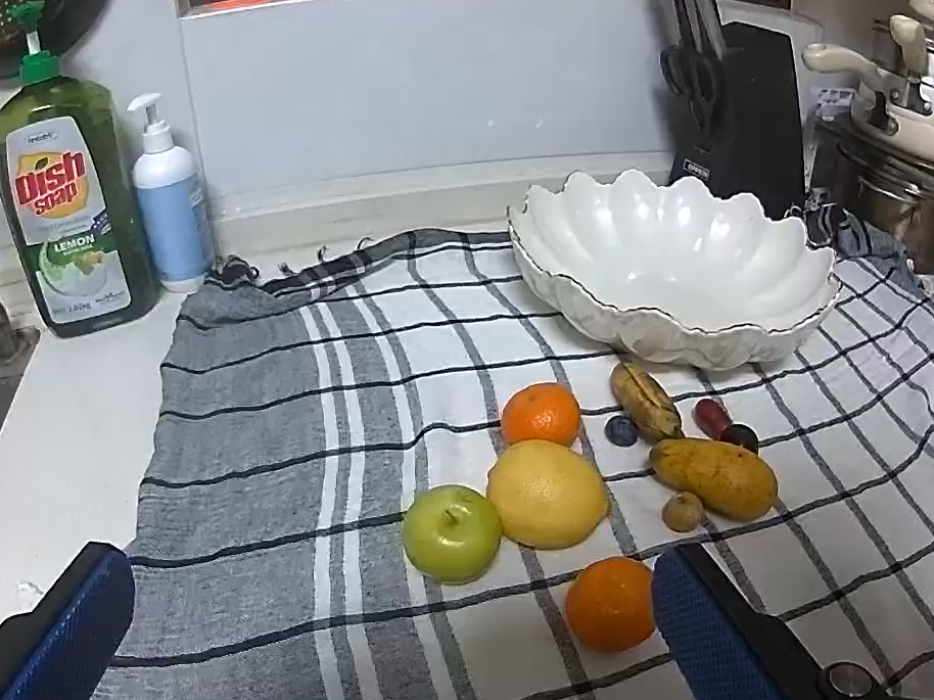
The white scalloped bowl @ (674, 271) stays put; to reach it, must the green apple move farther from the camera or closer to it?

Farther

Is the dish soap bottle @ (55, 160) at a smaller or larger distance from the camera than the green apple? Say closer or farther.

Farther

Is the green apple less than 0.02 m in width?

No

